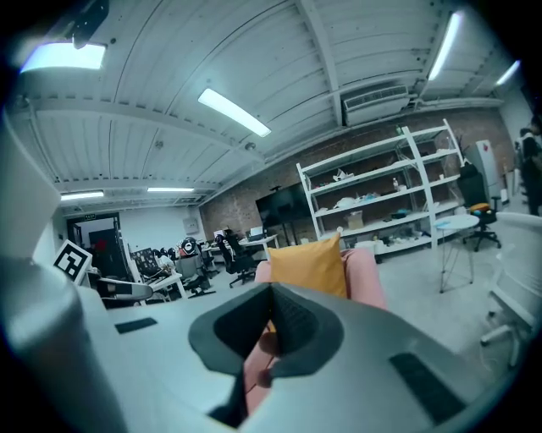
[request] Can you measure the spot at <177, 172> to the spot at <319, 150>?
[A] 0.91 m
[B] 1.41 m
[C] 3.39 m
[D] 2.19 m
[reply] C
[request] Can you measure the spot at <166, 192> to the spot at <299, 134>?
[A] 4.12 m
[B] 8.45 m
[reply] A
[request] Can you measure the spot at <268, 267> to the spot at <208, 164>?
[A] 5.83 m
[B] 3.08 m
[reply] B
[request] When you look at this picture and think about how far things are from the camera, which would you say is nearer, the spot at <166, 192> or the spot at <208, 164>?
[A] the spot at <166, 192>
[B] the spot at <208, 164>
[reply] B
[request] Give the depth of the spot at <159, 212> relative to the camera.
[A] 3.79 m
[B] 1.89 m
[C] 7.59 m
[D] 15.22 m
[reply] A
